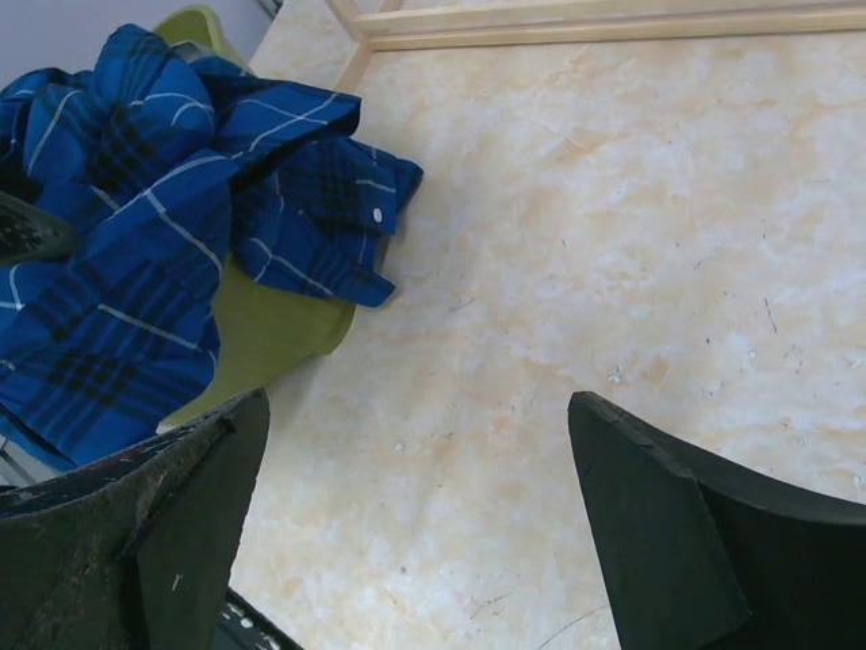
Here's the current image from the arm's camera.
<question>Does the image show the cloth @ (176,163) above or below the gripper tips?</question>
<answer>Above.</answer>
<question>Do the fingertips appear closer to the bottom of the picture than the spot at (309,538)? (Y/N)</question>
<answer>N.</answer>
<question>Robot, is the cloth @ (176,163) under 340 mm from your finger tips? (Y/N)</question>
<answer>Y.</answer>
